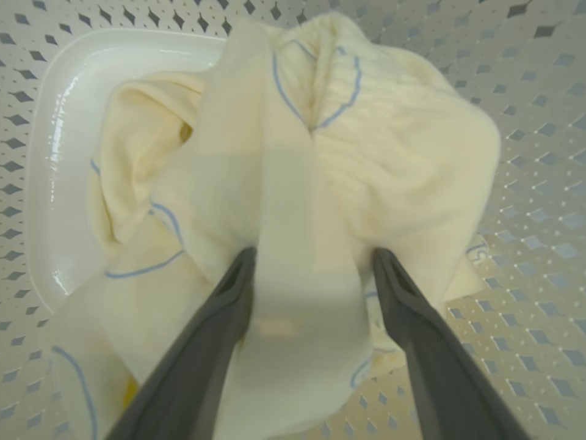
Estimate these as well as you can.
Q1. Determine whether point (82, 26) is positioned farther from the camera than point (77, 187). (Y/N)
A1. N

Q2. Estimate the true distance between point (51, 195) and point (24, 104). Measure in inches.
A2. 2.0

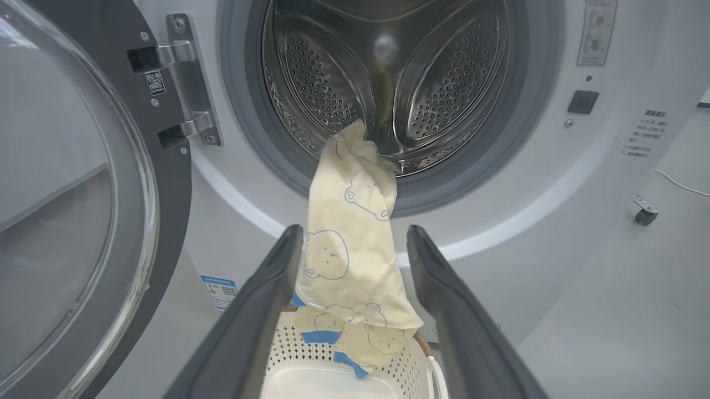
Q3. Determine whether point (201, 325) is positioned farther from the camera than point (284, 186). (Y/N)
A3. Y

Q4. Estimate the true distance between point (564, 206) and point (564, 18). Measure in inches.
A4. 7.5

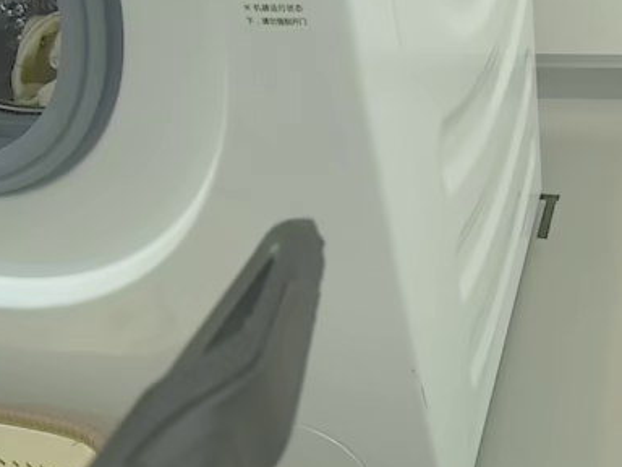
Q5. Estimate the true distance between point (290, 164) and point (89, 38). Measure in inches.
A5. 4.7

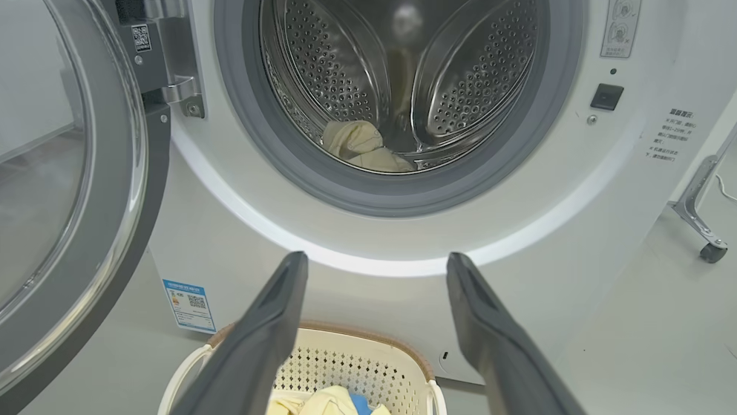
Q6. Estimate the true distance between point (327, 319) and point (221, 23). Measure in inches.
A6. 15.0

